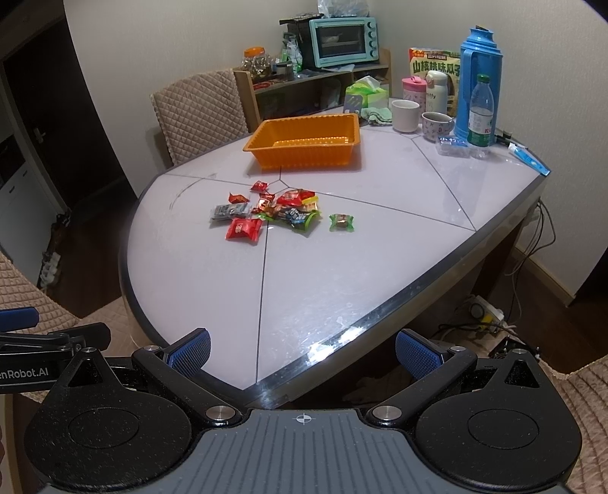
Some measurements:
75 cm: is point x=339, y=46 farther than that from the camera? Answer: Yes.
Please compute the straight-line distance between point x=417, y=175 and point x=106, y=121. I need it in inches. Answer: 61.8 in.
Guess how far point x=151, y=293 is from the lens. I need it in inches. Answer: 18.1 in.
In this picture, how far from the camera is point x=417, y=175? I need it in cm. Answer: 58.8 cm.
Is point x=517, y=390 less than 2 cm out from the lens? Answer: No.
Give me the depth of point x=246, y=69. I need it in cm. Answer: 125.2 cm.
